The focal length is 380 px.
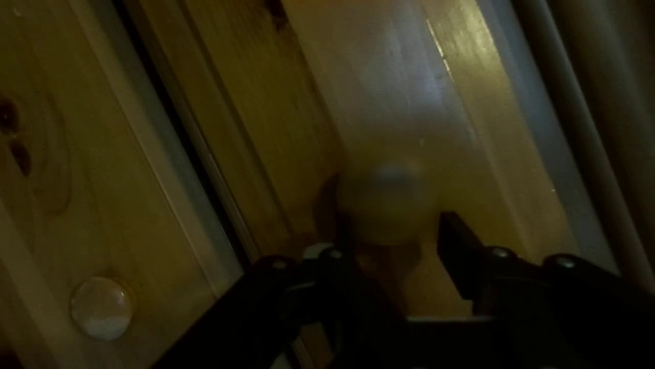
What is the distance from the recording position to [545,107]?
224 mm

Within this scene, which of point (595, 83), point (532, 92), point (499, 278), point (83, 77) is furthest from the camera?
point (83, 77)

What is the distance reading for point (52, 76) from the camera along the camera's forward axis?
9.86 inches

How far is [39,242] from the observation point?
267mm

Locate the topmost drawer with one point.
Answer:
(378, 77)

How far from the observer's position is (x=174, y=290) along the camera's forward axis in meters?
0.259

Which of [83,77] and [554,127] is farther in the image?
[83,77]

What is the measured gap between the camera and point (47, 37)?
24.8 cm

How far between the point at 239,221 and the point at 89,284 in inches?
4.31

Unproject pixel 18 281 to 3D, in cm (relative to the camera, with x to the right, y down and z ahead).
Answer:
(-22.6, 6.8, 27.4)

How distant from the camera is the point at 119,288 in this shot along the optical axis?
0.252 metres

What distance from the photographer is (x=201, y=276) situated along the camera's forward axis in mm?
256

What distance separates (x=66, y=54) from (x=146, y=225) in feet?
0.407

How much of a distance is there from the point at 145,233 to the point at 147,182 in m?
0.035

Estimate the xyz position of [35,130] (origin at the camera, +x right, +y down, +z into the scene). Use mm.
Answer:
(-200, -38, 256)

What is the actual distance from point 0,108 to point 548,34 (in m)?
0.352

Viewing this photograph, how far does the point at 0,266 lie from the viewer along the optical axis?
0.898ft

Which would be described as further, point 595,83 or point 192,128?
point 192,128
